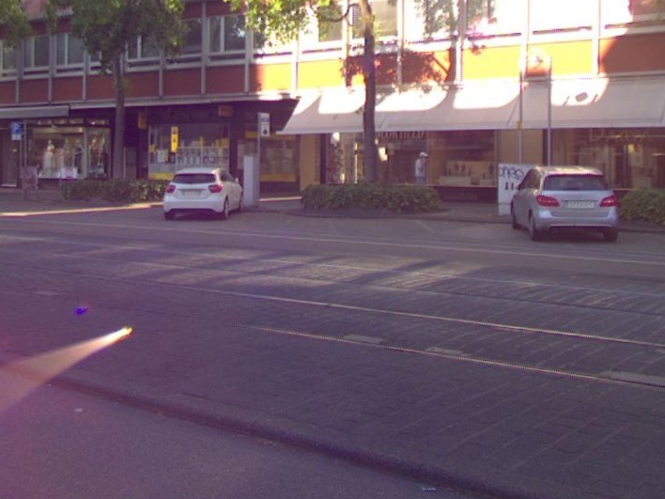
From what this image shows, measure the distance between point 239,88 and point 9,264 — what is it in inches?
977

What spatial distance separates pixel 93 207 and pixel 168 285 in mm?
22079

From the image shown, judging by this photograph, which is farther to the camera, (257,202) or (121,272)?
(257,202)

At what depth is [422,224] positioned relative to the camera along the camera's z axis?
24.0 meters

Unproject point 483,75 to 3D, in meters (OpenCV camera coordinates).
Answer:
(4.89, -5.53, 30.67)

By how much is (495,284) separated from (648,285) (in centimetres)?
173

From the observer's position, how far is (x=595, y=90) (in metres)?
28.4

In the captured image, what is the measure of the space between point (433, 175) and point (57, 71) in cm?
1866

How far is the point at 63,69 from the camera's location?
137 feet

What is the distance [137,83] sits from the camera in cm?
3870

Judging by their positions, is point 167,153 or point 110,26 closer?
point 110,26

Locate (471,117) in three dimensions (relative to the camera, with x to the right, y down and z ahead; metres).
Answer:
(4.37, -4.09, 29.94)

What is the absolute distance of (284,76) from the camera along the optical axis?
115 ft

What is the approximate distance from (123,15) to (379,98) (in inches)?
391

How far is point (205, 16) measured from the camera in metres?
36.7

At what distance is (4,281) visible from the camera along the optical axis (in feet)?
33.4

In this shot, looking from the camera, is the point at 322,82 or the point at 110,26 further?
the point at 322,82

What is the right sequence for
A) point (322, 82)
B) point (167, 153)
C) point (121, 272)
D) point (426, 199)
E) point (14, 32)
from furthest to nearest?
point (167, 153)
point (14, 32)
point (322, 82)
point (426, 199)
point (121, 272)

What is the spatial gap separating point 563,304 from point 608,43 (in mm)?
21084

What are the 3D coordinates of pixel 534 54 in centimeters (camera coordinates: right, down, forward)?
(561, -530, 2628)

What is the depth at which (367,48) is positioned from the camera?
3299cm

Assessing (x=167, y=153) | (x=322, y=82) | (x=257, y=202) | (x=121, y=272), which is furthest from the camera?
(x=167, y=153)

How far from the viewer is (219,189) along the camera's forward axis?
2571cm
